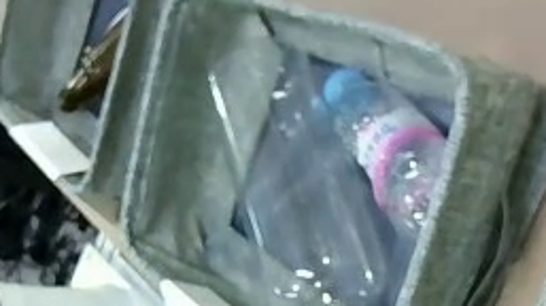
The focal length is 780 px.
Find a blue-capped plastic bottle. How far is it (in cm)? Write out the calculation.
Location: (387, 137)
Opposite edges: (357, 162), (430, 122)
Span in the image = √((430 - 357)² + (162 - 122)²) = 83 px
Physical span ≈ 5.2 cm
Distance from the camera = focal length × physical span / span in the image = 780 × 5.2 / 83 = 48.9 cm
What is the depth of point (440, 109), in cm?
49.8
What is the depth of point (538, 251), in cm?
43.4
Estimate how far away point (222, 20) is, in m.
0.587
